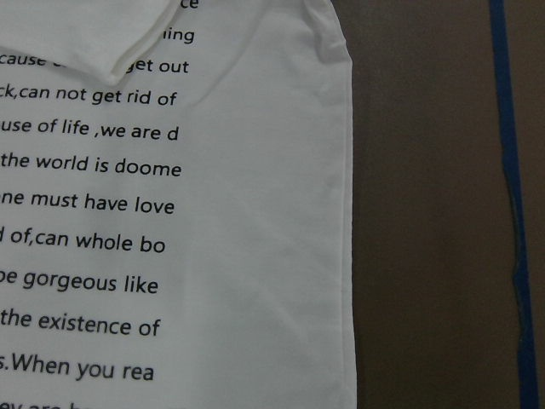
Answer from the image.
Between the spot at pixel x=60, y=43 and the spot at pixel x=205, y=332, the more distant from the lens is the spot at pixel x=60, y=43.
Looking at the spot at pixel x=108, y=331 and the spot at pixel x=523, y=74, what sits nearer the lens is the spot at pixel x=108, y=331.
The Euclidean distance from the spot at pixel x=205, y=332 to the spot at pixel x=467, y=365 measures 5.6 inches.
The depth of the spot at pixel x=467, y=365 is 8.3 inches.
